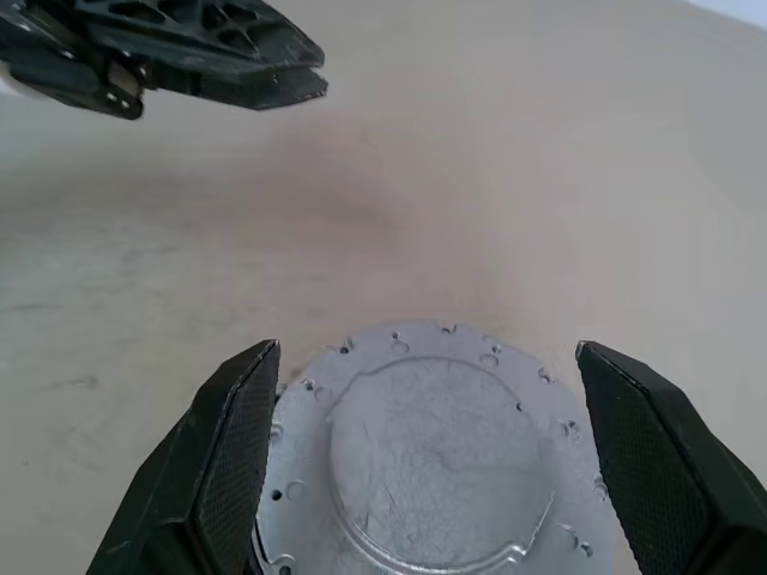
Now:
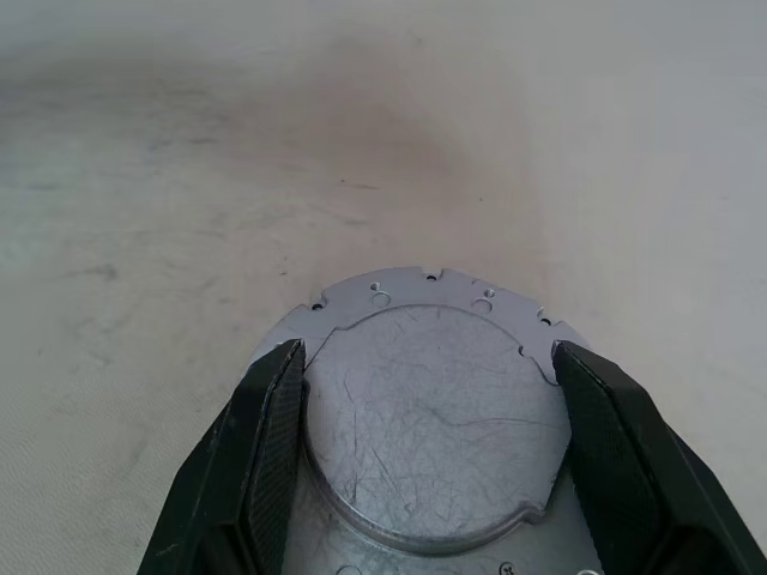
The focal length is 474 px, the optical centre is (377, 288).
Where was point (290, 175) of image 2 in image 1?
[247, 278]
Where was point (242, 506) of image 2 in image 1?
on the gripper
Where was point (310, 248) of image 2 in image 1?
hidden
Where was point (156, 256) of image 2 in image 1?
[131, 360]
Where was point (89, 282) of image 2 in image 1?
[71, 387]
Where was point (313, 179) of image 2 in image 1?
[267, 280]
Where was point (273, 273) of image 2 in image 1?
hidden
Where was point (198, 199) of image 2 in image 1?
[167, 306]
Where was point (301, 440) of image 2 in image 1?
on the gripper
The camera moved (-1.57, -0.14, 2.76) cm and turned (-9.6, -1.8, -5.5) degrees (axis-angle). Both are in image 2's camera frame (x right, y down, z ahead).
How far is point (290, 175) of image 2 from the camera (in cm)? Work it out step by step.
Same point in image 1: (247, 278)
Lens distortion: small
Corrected for the turn = (247, 278) rotated by (9.6, 1.8, 5.5) degrees = (266, 186)
Parallax in x = 266 - 290 = -24 px
Pixels from centre = 266 - 377 = -111 px
Depth = (focal length * move right - pixels from centre * move ahead) / parallax = (474 * (-1.57) - (-111) * 2.76) / (-24) = (-744.18 - (-306.36)) / (-24) = -437.82 / (-24) = 18.2 cm
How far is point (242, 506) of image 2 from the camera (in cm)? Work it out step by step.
Same point in image 1: it moves with the camera, so can't triangulate
Depth by eye ≈ 6.4 cm
